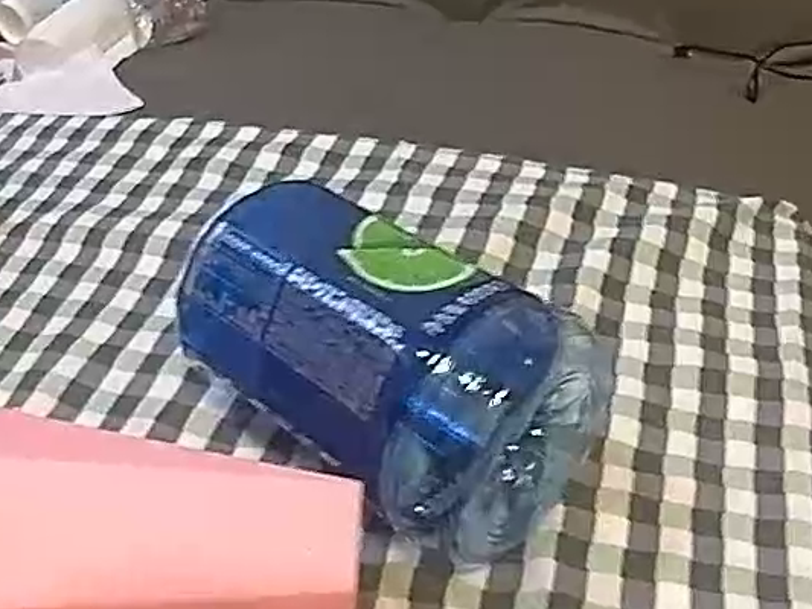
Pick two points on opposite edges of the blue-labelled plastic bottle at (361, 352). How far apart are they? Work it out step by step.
Physical span ≈ 11.8 cm
Endpoints: (193, 254), (568, 473)
Span in the image = sqrt((568 - 193)^2 + (473 - 254)^2) = 434 px
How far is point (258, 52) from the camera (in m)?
0.93
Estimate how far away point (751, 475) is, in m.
0.28
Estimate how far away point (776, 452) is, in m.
0.29
